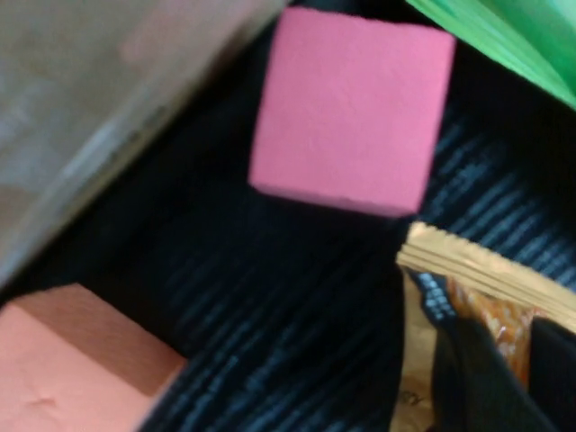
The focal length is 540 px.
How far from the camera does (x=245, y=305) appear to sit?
0.15 m

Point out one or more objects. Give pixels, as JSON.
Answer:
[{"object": "small orange packet", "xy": [469, 297]}]

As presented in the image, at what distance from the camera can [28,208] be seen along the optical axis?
0.378ft

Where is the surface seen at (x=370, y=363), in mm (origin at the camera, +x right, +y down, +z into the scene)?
(23, 37, 146)

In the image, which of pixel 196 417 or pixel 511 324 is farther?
pixel 196 417

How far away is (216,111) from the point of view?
0.488ft

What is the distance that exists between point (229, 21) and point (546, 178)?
9.1cm

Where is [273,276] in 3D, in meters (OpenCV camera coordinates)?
(-0.003, 0.014, 0.147)

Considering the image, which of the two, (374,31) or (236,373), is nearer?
(374,31)

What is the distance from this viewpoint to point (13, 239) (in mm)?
121

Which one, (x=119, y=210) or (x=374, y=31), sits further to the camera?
(x=119, y=210)

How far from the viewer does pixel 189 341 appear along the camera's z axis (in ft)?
0.48

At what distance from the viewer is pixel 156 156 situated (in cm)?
14.7

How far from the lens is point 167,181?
0.15 metres

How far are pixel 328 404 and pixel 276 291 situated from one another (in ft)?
0.11

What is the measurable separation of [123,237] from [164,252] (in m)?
0.01

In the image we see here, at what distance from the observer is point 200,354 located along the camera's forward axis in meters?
0.15

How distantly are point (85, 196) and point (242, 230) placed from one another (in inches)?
1.62
